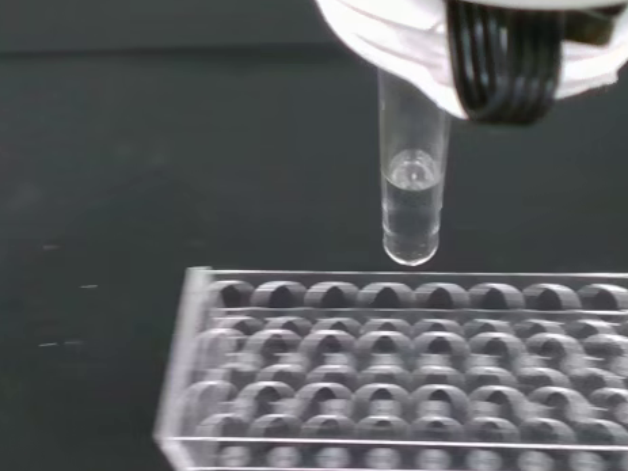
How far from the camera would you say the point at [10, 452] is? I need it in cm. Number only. 43.1
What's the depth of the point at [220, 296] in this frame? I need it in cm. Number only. 45.7
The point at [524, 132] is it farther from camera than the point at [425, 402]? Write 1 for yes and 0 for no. 1
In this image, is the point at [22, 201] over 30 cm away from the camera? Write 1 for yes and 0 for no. 1
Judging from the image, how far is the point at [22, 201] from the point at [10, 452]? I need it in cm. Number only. 16.1
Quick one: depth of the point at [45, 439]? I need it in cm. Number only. 43.4
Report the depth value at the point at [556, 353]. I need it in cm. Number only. 43.5
